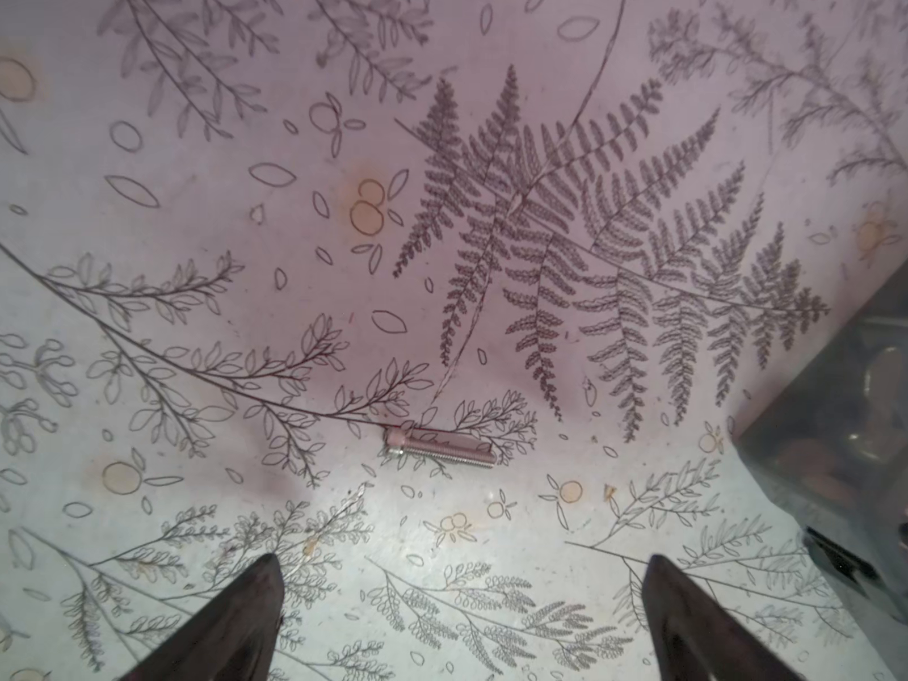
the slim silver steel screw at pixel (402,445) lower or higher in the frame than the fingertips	higher
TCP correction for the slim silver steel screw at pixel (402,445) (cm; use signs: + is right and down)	[-1.9, -1.5]
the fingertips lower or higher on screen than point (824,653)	higher
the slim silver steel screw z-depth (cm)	11.1
